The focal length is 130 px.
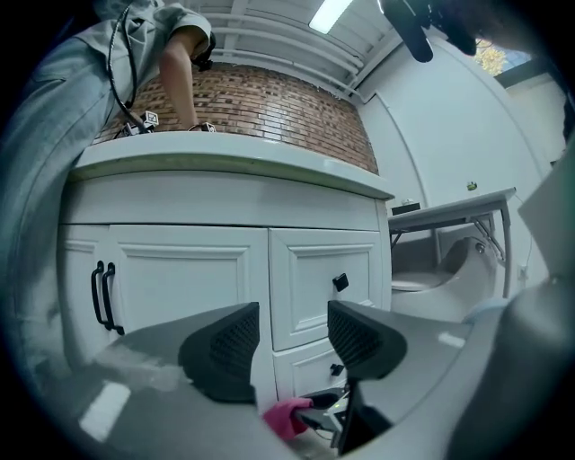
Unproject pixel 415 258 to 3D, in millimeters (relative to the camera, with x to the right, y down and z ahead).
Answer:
(960, 204, 816)

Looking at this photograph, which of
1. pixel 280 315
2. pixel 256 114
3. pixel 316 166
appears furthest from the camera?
pixel 256 114

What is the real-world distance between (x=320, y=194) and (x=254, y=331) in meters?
0.255

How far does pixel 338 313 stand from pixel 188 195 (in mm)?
248

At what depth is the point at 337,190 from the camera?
0.289m

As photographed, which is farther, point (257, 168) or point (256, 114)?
point (256, 114)

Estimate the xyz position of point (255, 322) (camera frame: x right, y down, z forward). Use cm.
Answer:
(-2.6, 6.6, 8.6)

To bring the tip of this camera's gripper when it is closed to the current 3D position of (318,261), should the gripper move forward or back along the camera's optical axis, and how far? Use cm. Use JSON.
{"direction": "forward", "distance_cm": 13.9}

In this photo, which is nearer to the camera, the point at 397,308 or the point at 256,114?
the point at 397,308

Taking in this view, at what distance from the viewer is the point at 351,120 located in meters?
1.206

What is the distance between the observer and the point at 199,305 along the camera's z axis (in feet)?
0.558

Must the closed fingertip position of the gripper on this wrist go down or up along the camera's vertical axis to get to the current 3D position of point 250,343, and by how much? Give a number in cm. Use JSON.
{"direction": "down", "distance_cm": 2.3}

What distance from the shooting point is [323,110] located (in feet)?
3.472

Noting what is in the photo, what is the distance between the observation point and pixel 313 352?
0.212 m

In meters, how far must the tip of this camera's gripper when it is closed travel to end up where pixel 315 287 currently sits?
0.146

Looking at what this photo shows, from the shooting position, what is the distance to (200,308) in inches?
6.68

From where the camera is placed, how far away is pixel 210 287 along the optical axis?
0.181 m

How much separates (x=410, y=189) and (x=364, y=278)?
118.9 centimetres

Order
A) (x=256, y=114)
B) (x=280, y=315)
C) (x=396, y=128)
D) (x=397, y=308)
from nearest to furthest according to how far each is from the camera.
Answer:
1. (x=280, y=315)
2. (x=397, y=308)
3. (x=256, y=114)
4. (x=396, y=128)

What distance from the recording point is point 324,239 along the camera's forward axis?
254 mm

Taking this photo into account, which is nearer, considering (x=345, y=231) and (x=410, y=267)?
(x=345, y=231)

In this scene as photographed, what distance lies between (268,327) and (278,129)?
3.578ft

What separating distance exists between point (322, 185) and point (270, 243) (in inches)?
6.43

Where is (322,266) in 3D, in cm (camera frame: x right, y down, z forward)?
(6.2, 6.6, 25.1)

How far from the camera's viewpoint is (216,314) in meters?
0.067

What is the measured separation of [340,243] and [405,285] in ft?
1.617

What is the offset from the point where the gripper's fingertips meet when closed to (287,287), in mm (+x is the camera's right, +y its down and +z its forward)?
(-13, 39, 107)
